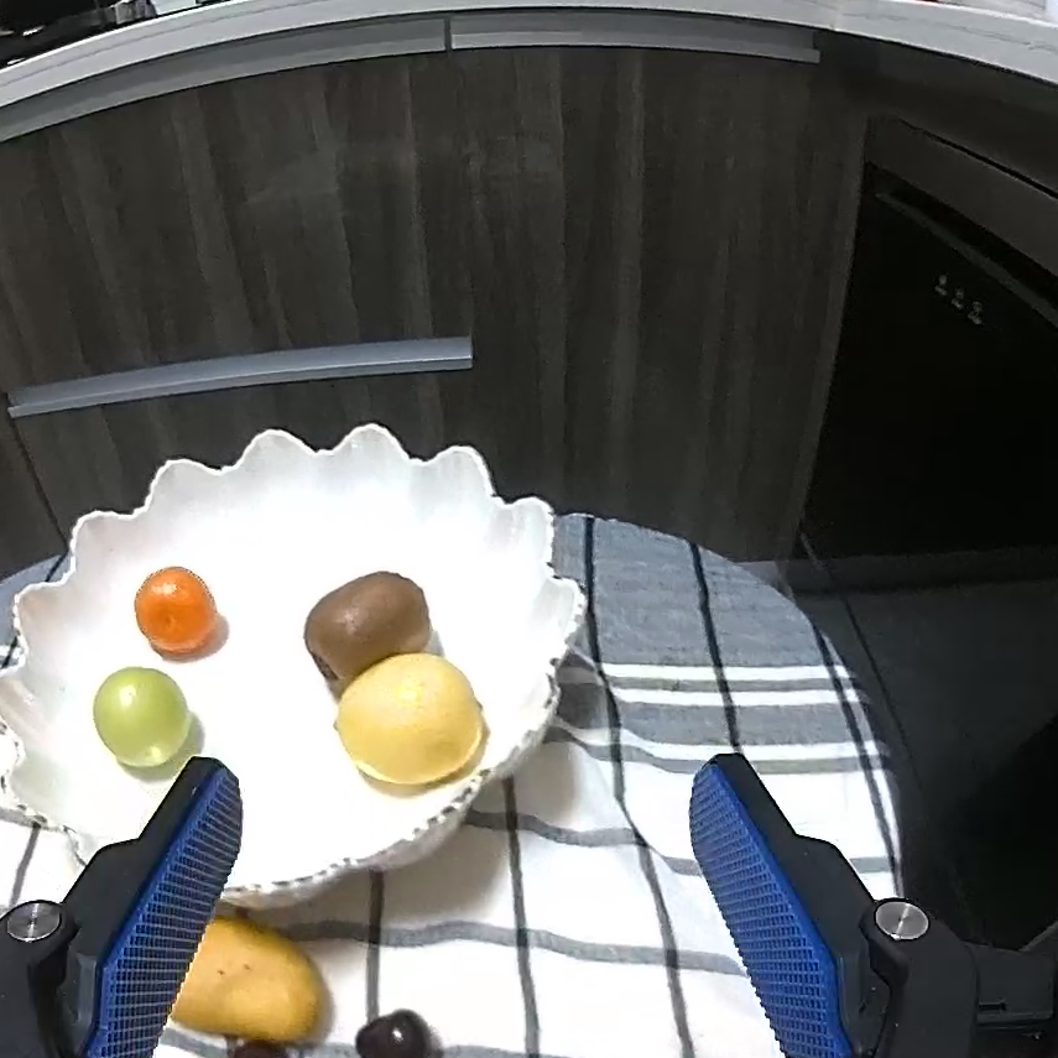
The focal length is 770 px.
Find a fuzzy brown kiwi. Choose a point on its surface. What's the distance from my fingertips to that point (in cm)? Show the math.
Where the fingertips would meet: pixel (471, 772), depth ≈ 12.9 cm
Fuzzy brown kiwi: pixel (368, 624), depth ≈ 33.9 cm
Ahead = object depth - fingertip depth = 33.9 - 12.9 = 21.0 cm
Right of the fingertips ≈ -4.4 cm
Down from the fingertips ≈ -0.9 cm
Straight-line distance = √(ahead² + right² + down²) = √(21.0² + (-4.4)² + (-0.9)²) = 21.5 cm
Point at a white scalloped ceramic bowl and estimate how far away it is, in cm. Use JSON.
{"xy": [281, 504], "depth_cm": 43.9}
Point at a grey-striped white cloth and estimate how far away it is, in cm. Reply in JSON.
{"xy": [578, 949], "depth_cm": 27.3}
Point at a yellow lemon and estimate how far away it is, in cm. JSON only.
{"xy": [411, 717], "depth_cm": 30.1}
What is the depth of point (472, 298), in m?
0.753
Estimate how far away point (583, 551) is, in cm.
45.0
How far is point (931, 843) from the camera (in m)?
0.580
